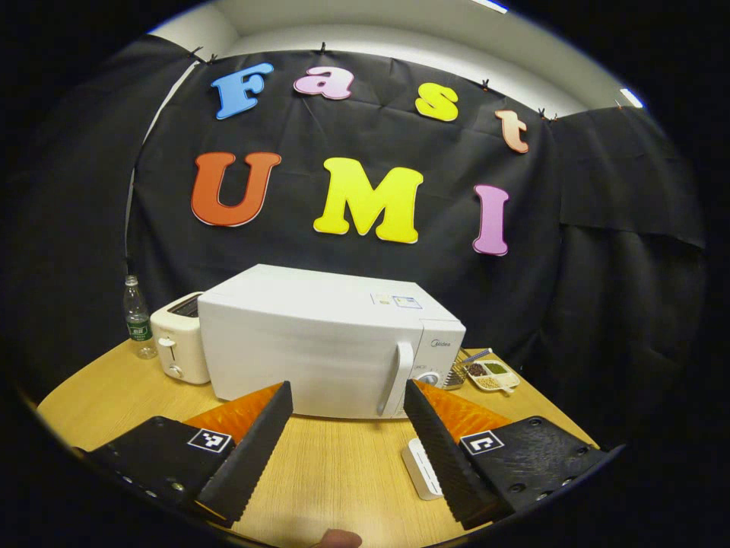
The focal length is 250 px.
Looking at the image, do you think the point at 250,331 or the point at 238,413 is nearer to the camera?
the point at 238,413

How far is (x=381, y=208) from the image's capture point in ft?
2.428

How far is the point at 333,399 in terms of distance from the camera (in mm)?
336

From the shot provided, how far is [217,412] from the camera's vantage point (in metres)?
0.086

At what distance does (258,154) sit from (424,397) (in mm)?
828

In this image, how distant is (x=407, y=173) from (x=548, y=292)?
82.8 cm

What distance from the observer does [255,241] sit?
0.697 meters

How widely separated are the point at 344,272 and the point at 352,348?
0.472 meters

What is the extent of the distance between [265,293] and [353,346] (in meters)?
0.159

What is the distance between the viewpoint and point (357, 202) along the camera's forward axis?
0.727 metres

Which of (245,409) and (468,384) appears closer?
(245,409)

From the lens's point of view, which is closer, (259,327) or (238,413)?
(238,413)

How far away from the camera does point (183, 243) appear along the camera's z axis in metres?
0.633

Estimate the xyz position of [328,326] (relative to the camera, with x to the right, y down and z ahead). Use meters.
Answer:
(-0.046, 0.077, 0.302)

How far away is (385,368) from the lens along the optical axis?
13.00 inches

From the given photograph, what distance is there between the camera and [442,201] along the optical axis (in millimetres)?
760

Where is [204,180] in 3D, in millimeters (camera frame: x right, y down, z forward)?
(-520, -354, 615)

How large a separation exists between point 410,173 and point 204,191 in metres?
0.680

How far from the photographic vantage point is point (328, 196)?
71.2 cm

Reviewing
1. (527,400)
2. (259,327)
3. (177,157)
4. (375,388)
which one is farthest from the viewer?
(177,157)

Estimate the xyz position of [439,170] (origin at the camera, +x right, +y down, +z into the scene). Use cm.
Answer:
(26.0, -40.1, 74.1)

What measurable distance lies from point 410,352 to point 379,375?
0.067 metres

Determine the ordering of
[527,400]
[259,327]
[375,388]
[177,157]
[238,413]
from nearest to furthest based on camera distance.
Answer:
1. [238,413]
2. [259,327]
3. [375,388]
4. [527,400]
5. [177,157]
